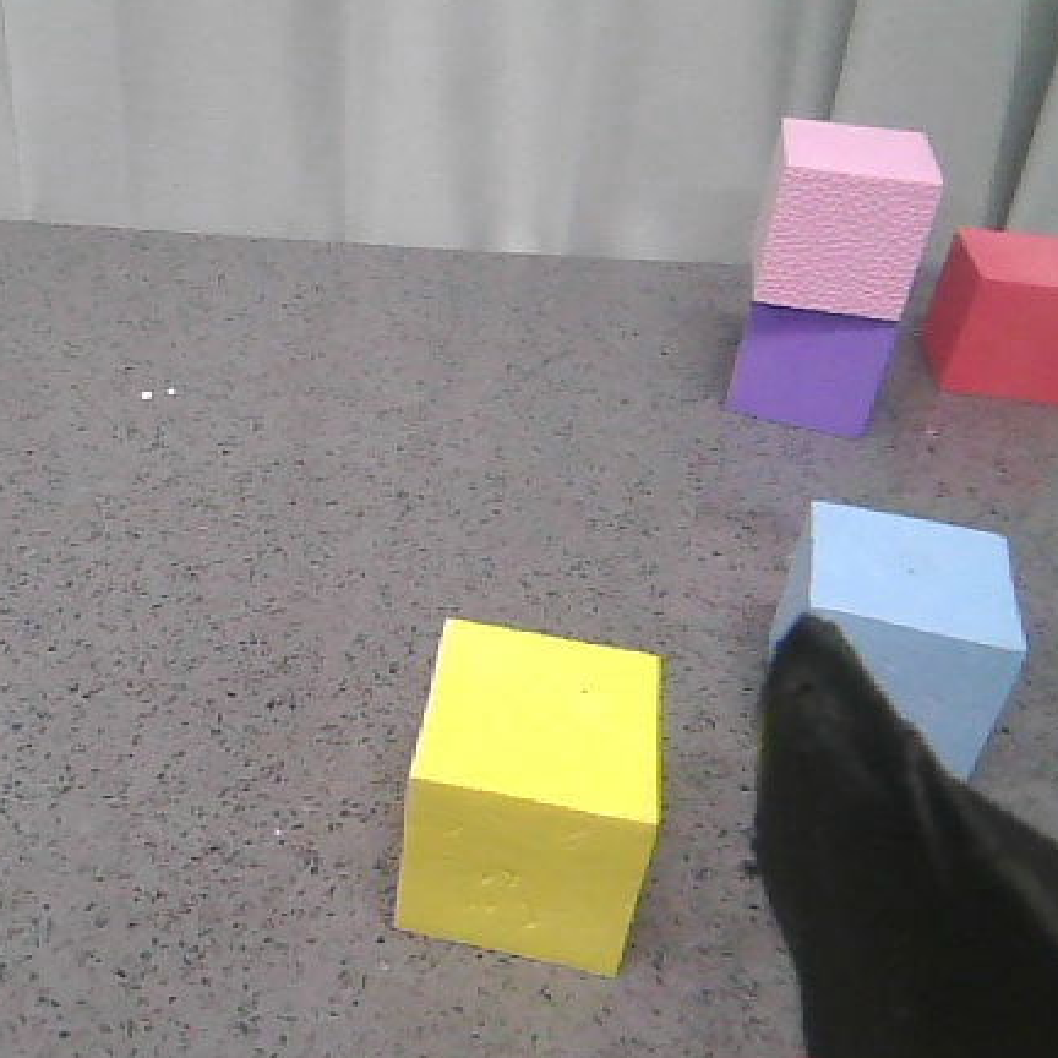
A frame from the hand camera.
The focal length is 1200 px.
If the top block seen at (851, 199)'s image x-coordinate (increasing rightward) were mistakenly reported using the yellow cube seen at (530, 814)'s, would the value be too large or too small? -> too small
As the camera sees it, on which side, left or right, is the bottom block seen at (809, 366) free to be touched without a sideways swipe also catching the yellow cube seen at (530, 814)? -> right
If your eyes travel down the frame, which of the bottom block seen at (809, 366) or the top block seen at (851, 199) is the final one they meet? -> the bottom block
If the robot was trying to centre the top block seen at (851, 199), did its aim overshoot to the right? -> no
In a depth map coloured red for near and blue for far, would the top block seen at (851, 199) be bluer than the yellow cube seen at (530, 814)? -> yes
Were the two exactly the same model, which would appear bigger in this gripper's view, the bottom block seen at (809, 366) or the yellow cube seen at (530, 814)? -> the yellow cube
